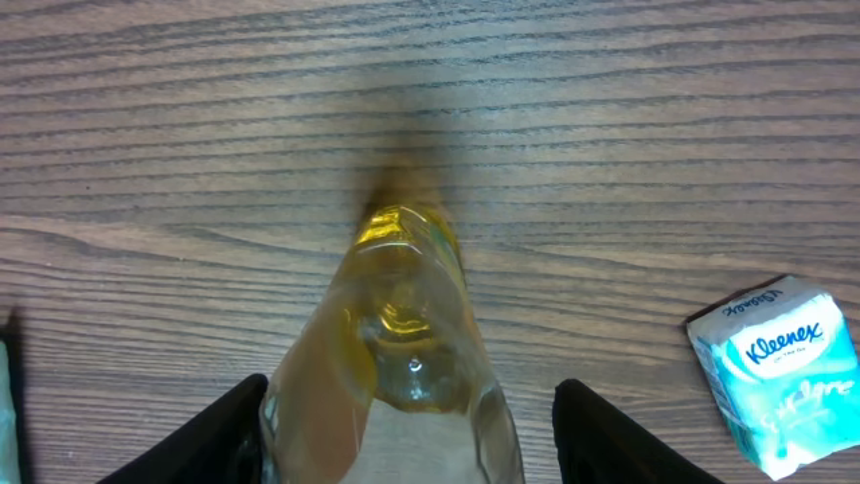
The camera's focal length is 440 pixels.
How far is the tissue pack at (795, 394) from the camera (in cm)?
18.8
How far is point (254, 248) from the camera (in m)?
0.189
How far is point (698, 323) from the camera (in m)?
0.194
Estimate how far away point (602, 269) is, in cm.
19.4
